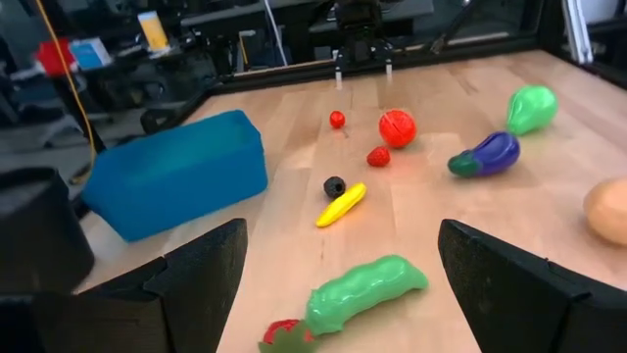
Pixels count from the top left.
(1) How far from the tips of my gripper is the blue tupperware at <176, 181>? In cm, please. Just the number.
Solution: 26.7
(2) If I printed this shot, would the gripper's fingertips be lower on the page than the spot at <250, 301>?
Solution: no
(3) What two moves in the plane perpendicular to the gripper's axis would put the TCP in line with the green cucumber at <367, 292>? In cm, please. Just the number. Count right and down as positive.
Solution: [2.4, 8.7]
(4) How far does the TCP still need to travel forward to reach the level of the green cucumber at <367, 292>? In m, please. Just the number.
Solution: 0.076
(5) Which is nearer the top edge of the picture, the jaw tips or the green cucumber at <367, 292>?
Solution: the jaw tips
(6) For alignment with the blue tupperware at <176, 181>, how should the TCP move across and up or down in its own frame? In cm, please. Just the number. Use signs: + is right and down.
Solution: [-15.5, 5.8]
